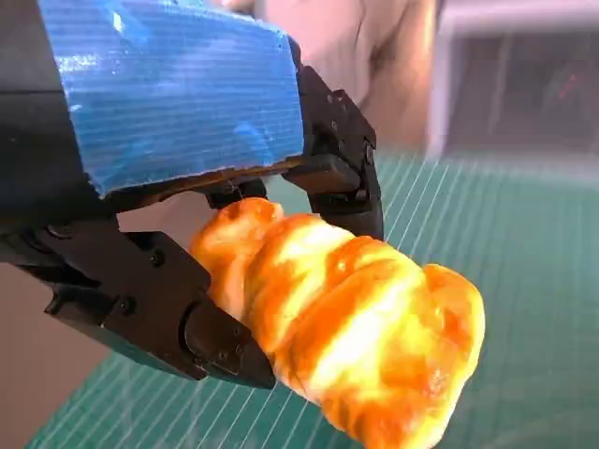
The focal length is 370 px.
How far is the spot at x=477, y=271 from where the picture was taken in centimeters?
Looking through the camera, the spot at x=477, y=271 is about 23.7 cm away.

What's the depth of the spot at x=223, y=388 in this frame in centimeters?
By my estimate, the spot at x=223, y=388 is 20.3 cm from the camera.

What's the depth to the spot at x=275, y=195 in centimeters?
Looking through the camera, the spot at x=275, y=195 is about 33.9 cm away.

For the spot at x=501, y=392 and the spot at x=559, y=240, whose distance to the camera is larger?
For the spot at x=501, y=392 versus the spot at x=559, y=240, the deeper object is the spot at x=559, y=240.

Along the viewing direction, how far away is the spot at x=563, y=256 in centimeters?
From the viewpoint of this photo, the spot at x=563, y=256 is 23.4 cm away.

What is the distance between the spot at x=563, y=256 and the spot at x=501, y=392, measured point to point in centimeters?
The segment joining the spot at x=563, y=256 and the spot at x=501, y=392 has a length of 11.0 cm.

